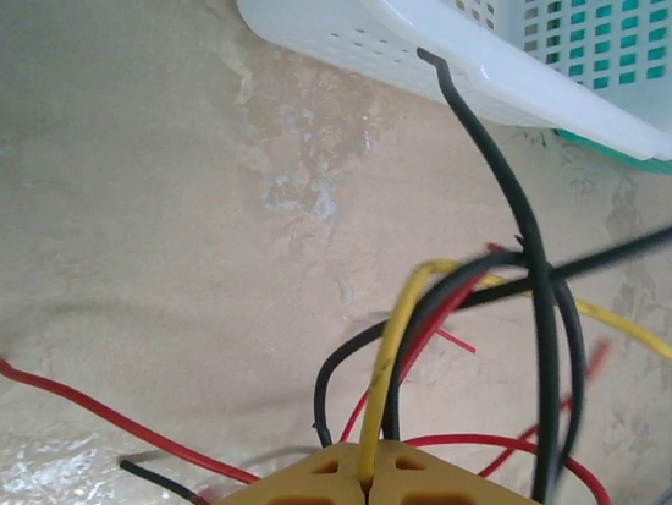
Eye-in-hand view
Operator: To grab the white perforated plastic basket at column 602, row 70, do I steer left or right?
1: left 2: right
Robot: 2: right
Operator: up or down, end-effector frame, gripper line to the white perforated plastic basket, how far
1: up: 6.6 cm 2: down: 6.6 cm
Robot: 1: up: 6.6 cm
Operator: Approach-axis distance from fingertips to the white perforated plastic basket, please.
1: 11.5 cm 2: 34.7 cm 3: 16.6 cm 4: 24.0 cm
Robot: 4: 24.0 cm
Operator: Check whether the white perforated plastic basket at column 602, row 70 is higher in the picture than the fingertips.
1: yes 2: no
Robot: 1: yes
